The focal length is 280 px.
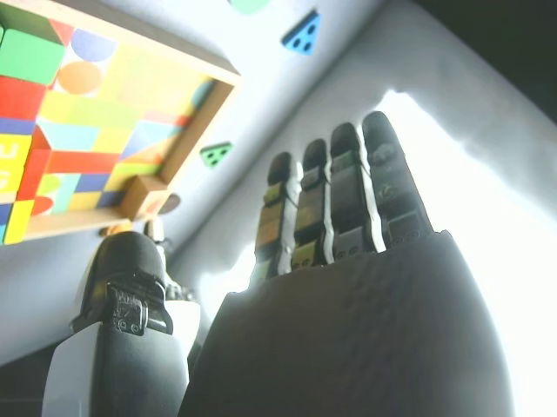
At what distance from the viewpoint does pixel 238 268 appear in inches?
27.47

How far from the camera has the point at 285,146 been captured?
0.624m

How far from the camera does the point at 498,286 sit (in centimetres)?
48.7
